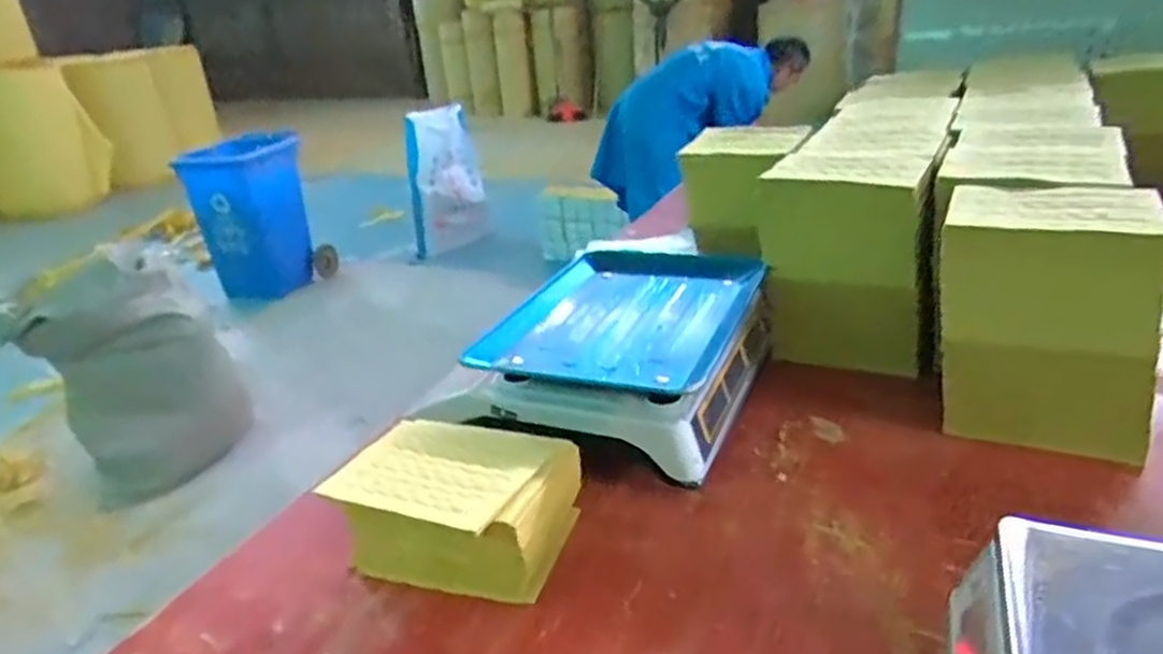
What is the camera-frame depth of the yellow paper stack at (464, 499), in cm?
63.2
